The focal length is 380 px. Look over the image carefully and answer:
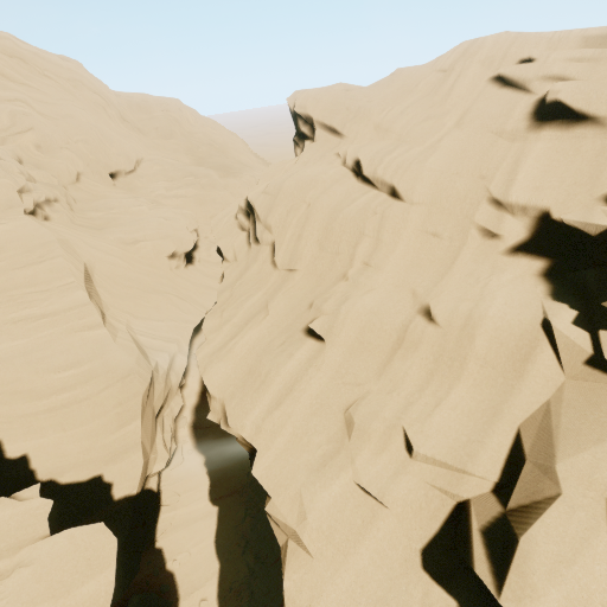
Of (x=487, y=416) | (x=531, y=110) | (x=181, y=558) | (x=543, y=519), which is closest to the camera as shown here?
(x=543, y=519)

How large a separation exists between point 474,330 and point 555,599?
117 inches

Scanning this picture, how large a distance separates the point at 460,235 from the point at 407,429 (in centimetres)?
373

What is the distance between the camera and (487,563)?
11.5 feet

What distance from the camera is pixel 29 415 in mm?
14458

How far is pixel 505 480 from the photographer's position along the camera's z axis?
164 inches

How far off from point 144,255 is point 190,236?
395cm

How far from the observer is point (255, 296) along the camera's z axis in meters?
8.49

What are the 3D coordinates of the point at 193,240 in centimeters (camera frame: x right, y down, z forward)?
(-852, -505, 2942)

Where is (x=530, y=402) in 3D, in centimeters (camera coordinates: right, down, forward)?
(272, 116, 458)

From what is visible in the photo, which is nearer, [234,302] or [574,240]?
[574,240]

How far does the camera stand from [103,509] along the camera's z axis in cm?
1380

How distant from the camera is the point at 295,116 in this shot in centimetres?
1195

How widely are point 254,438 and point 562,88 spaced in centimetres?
771

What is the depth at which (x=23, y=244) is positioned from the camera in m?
18.1

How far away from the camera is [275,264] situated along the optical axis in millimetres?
8868

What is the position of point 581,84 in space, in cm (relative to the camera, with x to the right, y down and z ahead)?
(461, -363, 590)

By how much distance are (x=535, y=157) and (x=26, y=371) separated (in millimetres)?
18005

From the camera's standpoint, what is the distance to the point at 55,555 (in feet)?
23.4

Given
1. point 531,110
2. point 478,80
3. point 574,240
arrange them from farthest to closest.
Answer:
point 478,80 → point 531,110 → point 574,240

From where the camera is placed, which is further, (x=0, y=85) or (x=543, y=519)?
(x=0, y=85)

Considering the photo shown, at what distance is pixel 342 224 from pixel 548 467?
17.9 ft

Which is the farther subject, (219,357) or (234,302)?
(234,302)
